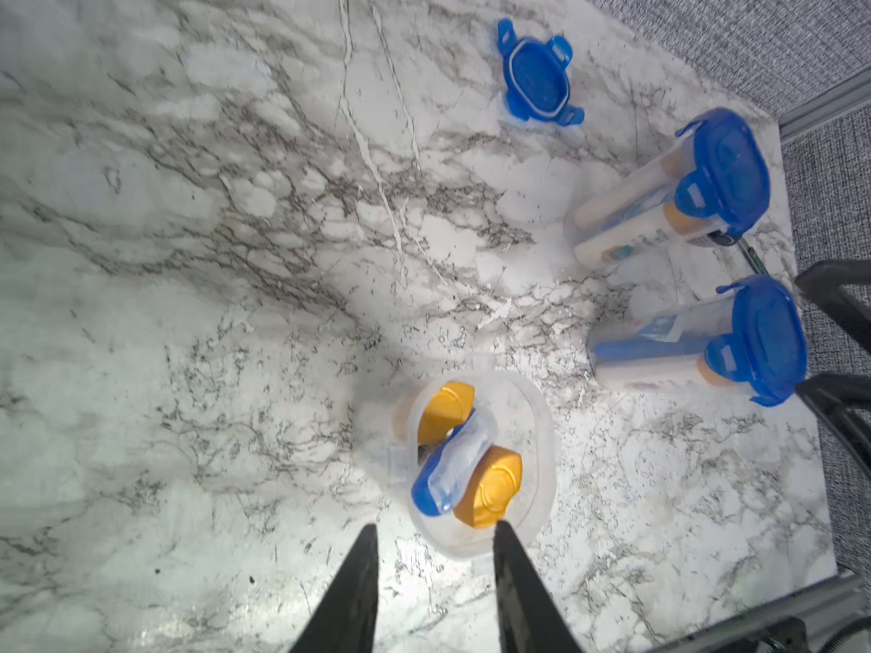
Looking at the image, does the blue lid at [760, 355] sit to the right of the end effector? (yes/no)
Yes.
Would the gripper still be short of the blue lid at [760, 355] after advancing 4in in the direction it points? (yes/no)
Yes.
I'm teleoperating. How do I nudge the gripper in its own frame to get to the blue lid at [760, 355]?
Right by 9.0in, down by 1.5in and forward by 6.2in.
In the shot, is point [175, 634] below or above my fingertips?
Below.
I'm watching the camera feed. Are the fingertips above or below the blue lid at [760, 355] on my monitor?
Below.
